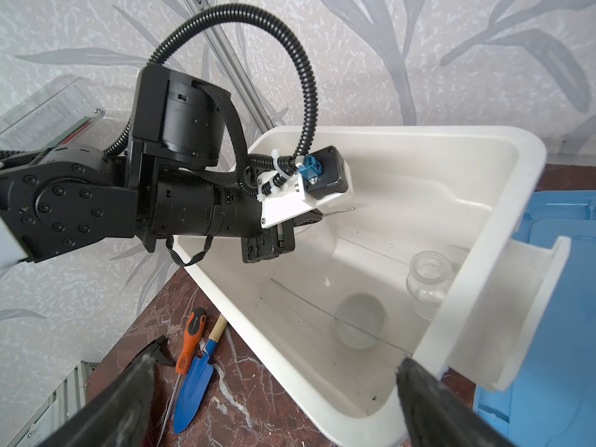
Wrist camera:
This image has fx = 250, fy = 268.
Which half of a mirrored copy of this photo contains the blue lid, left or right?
left
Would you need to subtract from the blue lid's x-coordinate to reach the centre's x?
yes
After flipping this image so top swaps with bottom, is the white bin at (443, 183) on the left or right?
right
